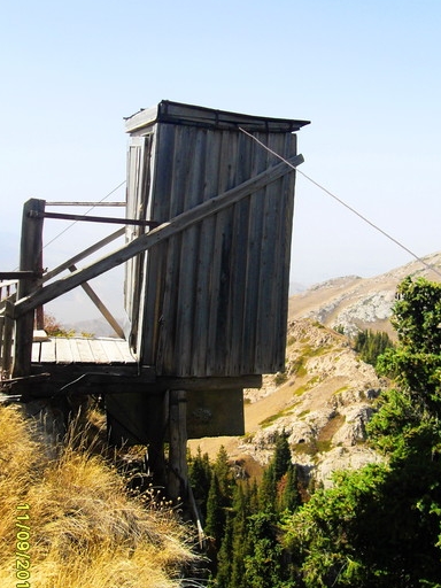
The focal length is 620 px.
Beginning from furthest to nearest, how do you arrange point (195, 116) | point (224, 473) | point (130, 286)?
1. point (224, 473)
2. point (130, 286)
3. point (195, 116)

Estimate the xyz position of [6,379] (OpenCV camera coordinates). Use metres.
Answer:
(-2.53, 1.01, 7.37)

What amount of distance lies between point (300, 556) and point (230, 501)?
49122mm

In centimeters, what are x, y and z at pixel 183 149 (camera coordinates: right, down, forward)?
(-49, -190, 816)

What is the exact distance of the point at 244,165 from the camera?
8.56m

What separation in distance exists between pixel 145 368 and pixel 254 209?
104 inches

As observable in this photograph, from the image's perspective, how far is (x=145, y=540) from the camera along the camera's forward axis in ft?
19.9

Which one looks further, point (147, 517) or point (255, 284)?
point (255, 284)

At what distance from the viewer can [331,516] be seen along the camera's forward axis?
981cm

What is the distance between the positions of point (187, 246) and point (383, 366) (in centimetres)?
473

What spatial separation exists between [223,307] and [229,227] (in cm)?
109

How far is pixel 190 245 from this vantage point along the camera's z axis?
825cm

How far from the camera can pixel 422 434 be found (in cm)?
993

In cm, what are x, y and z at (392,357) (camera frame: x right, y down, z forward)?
(302, 112, 1086)

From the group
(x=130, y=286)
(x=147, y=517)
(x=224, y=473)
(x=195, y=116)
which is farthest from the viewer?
(x=224, y=473)

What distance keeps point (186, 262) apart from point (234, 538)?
1584 inches

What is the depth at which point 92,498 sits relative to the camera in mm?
6147

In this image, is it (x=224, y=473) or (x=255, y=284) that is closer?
(x=255, y=284)

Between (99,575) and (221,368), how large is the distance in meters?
3.96

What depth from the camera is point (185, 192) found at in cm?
822

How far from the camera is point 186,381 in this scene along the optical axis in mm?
8436

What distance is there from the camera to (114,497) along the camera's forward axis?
255 inches

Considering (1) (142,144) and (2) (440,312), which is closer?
(1) (142,144)
